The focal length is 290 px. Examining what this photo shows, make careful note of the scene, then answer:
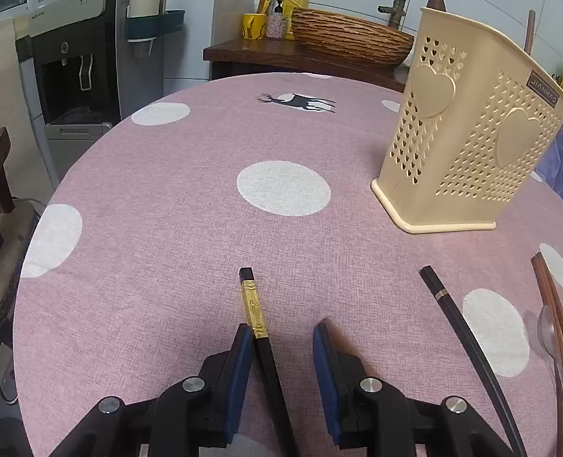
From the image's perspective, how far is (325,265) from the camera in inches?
6.45

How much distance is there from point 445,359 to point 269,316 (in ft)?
0.334

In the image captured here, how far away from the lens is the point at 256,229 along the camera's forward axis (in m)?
0.177

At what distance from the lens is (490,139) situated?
140mm

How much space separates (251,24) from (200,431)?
109.4 cm

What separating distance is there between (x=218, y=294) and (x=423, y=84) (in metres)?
0.179

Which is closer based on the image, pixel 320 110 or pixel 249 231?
pixel 249 231

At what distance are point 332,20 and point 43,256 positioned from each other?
0.783m

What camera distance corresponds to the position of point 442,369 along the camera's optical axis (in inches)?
4.79

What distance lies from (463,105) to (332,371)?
152 millimetres

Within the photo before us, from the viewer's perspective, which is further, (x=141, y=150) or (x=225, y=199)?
(x=141, y=150)

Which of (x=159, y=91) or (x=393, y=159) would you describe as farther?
(x=159, y=91)

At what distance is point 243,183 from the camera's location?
210 mm

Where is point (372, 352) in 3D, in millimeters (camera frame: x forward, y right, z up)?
(127, 46, -61)

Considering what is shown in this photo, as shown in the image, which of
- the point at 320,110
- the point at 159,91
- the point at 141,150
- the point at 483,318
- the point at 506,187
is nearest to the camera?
the point at 483,318

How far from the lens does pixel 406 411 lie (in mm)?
60

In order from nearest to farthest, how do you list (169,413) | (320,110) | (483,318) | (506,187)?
(169,413) < (483,318) < (506,187) < (320,110)

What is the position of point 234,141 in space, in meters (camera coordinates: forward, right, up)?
(0.254, -0.043, 0.081)

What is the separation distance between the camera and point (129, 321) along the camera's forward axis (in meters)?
0.122

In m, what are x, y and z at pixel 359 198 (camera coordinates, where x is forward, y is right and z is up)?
(0.216, 0.061, 0.024)

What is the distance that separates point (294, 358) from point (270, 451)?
0.148ft

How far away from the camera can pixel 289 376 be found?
115mm

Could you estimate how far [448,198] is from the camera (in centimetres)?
18.0
